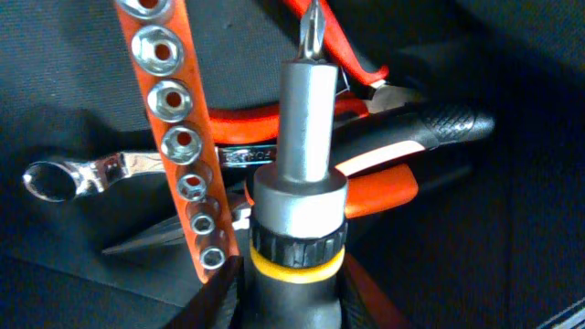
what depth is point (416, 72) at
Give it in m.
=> Point (416, 72) sits about 0.124 m away.
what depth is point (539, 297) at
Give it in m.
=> Point (539, 297) sits about 0.091 m away.
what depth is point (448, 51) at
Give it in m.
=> Point (448, 51) sits about 0.122 m away.
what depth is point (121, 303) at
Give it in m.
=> Point (121, 303) sits about 0.144 m away.
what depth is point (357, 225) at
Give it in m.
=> Point (357, 225) sits about 0.158 m away.
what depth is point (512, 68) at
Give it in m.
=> Point (512, 68) sits about 0.117 m away.
